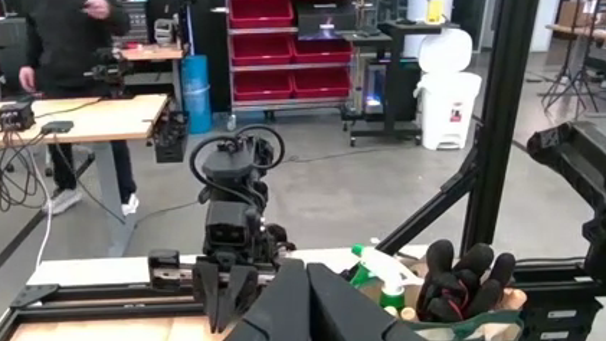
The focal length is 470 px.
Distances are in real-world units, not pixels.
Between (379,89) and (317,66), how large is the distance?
25.01 inches

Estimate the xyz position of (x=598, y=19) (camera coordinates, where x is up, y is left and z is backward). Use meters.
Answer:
(1.507, -2.951, -5.046)

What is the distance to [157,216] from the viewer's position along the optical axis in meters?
2.817

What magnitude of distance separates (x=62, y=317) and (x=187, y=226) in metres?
2.031

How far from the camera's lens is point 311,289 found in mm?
88

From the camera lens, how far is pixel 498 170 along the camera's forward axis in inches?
26.81

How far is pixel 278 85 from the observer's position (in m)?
4.580

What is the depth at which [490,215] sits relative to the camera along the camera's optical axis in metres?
0.708

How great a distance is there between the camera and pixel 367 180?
3.396m

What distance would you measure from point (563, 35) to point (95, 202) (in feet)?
16.426

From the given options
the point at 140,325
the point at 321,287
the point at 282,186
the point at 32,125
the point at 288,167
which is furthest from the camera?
the point at 288,167

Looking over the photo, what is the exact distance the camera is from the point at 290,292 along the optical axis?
0.280ft

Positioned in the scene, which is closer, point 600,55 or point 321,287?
point 321,287

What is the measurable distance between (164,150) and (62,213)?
3.957 ft

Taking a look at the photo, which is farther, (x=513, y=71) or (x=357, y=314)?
(x=513, y=71)

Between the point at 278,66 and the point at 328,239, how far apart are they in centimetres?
229.9

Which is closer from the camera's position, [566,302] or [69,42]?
[566,302]

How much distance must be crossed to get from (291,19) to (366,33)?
74.5cm

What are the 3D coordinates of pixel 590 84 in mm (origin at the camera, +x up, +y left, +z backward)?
(898, -3019, -5232)

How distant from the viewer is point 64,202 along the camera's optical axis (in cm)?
292.6

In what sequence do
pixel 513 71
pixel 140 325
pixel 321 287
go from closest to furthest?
pixel 321 287
pixel 513 71
pixel 140 325

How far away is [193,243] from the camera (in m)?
2.514

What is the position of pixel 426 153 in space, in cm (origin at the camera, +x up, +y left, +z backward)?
(13.4, -100.3, -394.0)
